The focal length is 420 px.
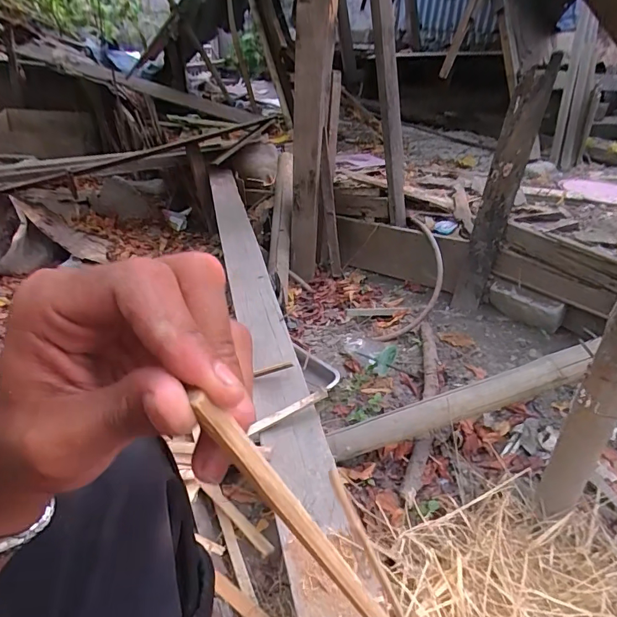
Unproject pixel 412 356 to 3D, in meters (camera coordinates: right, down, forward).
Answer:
(0.297, 0.137, 1.212)

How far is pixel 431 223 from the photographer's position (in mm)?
1464

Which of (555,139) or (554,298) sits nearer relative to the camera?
(554,298)

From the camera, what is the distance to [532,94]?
101.6 centimetres

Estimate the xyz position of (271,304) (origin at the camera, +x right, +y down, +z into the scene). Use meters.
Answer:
(-0.096, -0.009, 1.105)

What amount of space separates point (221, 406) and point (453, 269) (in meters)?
1.325

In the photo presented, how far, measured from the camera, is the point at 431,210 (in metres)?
1.489

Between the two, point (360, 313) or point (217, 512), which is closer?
point (217, 512)

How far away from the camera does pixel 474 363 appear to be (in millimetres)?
1170

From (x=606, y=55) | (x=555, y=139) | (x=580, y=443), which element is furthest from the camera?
(x=606, y=55)

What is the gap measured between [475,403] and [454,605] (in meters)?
0.366

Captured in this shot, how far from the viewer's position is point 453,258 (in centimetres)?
133.7

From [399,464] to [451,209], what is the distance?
0.920 metres

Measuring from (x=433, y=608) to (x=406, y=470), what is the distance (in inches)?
13.61

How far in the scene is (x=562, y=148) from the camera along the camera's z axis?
1993mm

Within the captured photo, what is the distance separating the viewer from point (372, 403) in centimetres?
106.7

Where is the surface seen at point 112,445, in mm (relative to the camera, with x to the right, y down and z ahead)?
(-59, 41, 127)

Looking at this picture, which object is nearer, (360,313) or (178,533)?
(178,533)

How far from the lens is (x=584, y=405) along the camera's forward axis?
2.084 ft

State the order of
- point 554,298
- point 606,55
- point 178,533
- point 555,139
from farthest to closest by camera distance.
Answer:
point 606,55
point 555,139
point 554,298
point 178,533

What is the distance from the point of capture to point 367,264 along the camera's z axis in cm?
162.9

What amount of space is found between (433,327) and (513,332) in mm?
221

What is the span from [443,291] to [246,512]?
0.896 m
